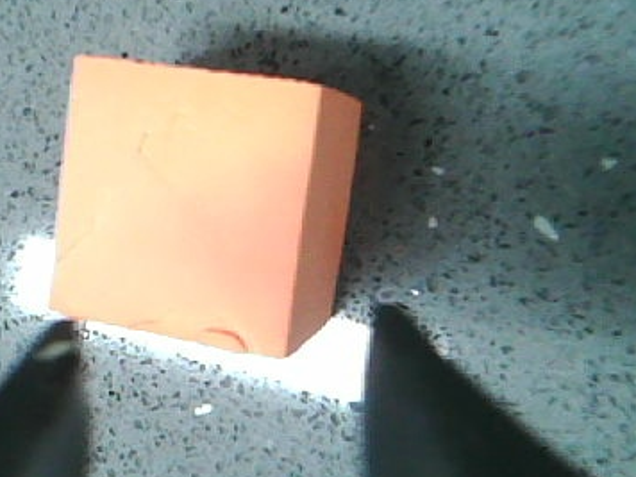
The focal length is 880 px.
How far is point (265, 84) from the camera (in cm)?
19.2
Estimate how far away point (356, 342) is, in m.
0.24
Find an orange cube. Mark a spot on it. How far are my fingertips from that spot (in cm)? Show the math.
Where the fingertips would meet: at (241, 379), depth ≈ 11.7 cm
Orange cube: at (208, 181), depth ≈ 19.5 cm
Forward = object depth - fingertip depth = 19.5 - 11.7 = 7.8 cm
Right of the fingertips ≈ -0.5 cm
Down from the fingertips ≈ -2.2 cm
Straight-line distance = √(forward² + right² + down²) = √(7.8² + (-0.5)² + (-2.2)²) = 8.1 cm
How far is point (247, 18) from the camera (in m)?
0.26
